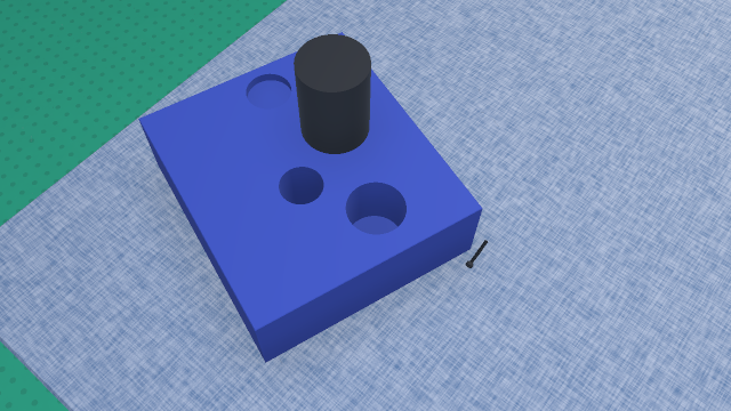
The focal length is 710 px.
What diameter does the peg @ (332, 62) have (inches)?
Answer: 2.0 in.
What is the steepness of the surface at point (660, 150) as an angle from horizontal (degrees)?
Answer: 0 deg.
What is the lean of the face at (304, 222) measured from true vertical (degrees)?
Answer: 90 deg.
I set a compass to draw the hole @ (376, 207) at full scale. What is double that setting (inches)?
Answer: 1.6 in.
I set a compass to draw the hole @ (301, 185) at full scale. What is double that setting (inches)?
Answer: 1.2 in.
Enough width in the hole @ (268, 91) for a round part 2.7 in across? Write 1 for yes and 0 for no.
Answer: 0
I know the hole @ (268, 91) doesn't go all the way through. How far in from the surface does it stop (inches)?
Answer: 0.3 in.
